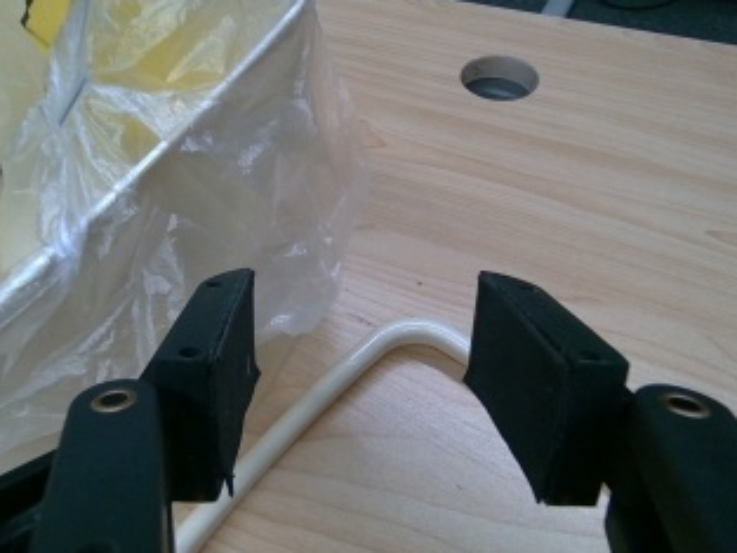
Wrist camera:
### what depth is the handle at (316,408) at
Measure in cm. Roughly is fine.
21 centimeters.

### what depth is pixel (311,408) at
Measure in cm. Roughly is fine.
21 centimeters.

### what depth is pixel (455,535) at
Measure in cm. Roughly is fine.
19 centimeters.

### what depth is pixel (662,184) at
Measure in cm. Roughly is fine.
29 centimeters.

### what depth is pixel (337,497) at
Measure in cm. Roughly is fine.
20 centimeters.

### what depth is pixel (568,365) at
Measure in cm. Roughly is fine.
8 centimeters.

